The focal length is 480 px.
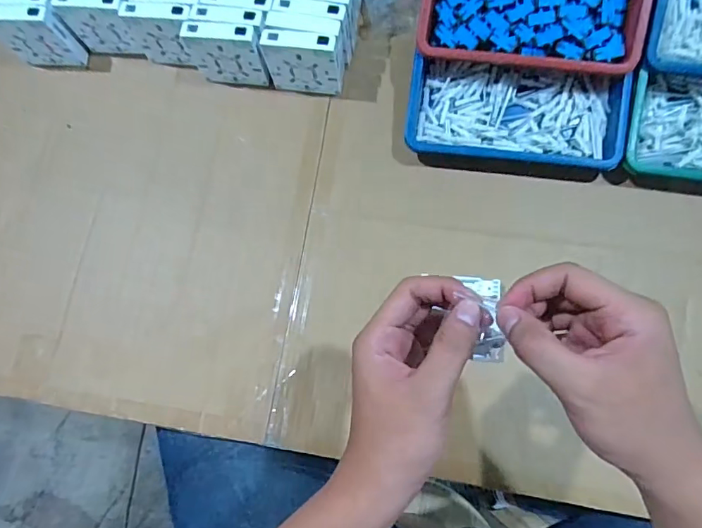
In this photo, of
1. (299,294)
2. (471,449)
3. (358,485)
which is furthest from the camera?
(299,294)

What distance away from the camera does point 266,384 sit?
1.726 ft

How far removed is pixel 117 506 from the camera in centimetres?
120.1

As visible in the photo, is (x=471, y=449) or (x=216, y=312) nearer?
(x=471, y=449)

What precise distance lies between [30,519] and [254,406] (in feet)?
3.622

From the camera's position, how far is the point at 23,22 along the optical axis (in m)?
0.579

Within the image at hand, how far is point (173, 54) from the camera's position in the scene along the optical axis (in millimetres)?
612

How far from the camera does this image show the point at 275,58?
0.559m

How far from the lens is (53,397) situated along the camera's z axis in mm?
542

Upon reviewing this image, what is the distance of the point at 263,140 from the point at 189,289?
0.671 feet

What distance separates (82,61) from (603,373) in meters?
0.702

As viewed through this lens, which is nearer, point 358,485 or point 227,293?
point 358,485

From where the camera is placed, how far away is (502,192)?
1.806 feet

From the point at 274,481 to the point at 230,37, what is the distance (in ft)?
1.606

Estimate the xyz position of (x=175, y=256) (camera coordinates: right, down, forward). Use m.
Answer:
(-0.213, -0.009, 0.577)

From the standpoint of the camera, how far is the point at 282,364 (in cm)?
53.0

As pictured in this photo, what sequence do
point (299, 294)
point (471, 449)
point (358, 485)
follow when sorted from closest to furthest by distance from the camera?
point (358, 485) < point (471, 449) < point (299, 294)

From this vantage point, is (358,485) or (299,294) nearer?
(358,485)

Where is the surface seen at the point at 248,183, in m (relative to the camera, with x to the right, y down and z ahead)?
(-0.126, -0.098, 0.586)

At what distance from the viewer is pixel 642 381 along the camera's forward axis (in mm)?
249

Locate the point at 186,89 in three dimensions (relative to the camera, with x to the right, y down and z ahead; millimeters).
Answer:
(-214, -226, 618)

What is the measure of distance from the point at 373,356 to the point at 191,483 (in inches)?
14.27

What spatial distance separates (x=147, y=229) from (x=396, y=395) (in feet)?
1.424
